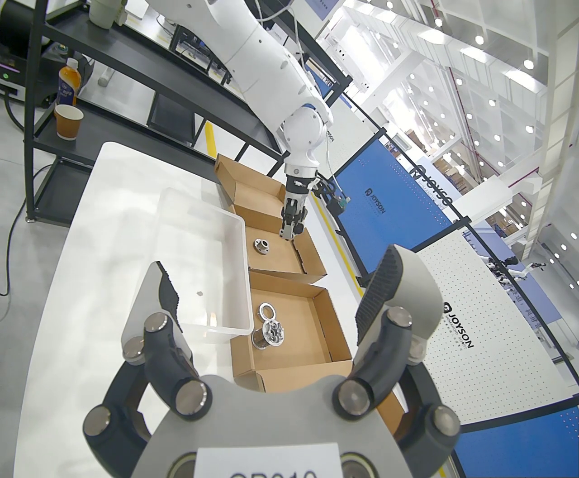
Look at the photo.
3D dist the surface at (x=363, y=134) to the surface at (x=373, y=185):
1.12 m
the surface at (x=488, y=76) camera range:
3.19 m
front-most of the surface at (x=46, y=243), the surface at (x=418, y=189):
The surface at (x=46, y=243)
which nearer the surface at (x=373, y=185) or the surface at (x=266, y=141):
The surface at (x=266, y=141)
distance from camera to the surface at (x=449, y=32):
3.64 m
